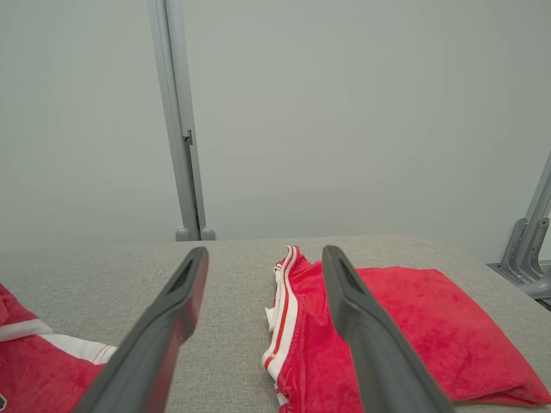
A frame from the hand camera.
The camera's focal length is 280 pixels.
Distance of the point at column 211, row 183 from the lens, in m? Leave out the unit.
0.798

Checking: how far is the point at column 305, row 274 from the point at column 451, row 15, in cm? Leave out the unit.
82.9

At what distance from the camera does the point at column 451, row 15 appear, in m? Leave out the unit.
0.763

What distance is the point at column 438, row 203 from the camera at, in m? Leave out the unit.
0.926

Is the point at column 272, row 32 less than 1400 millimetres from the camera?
Yes.

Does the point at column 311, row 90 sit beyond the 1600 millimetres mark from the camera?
No.

